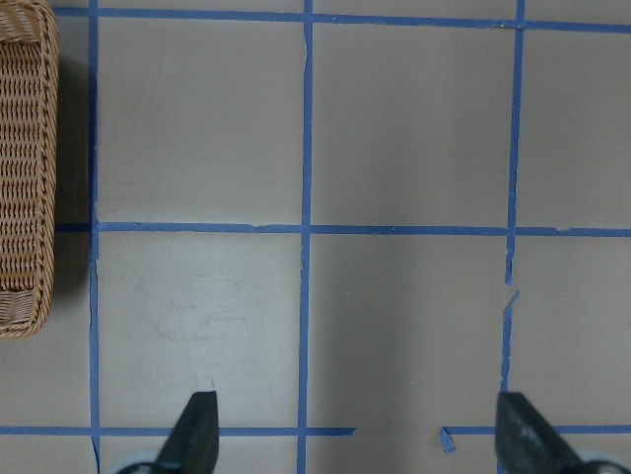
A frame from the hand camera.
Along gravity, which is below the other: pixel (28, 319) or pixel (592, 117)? pixel (592, 117)
